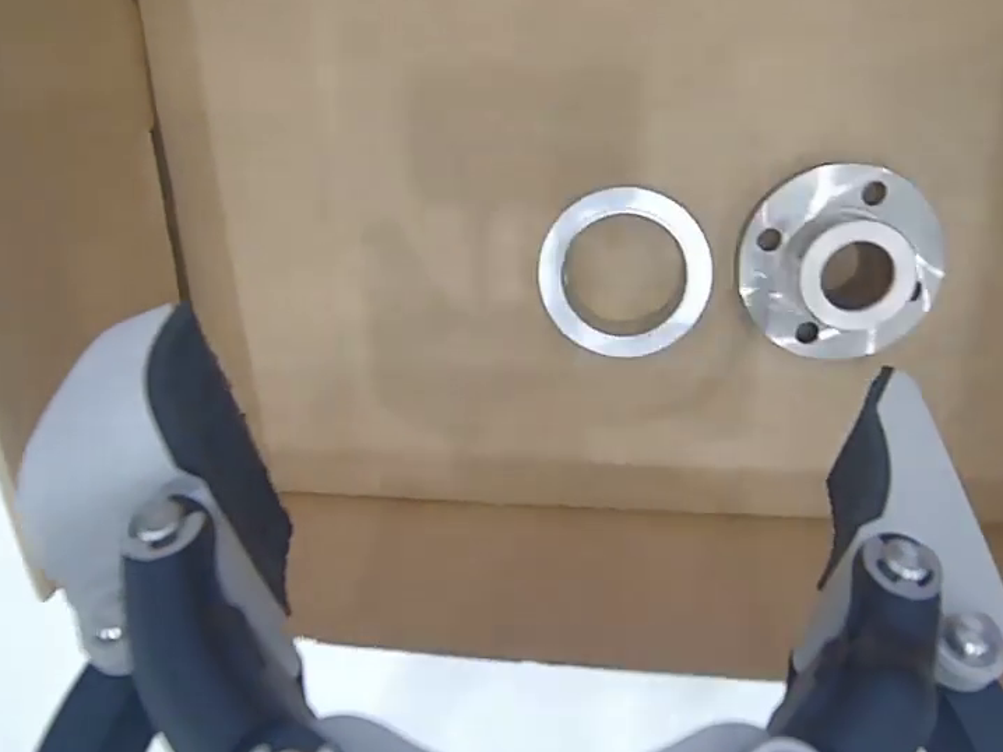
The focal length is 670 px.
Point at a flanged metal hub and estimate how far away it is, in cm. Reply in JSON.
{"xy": [843, 263], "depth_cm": 18.5}
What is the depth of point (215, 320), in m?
0.228
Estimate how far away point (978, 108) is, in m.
0.173
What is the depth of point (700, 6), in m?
0.177
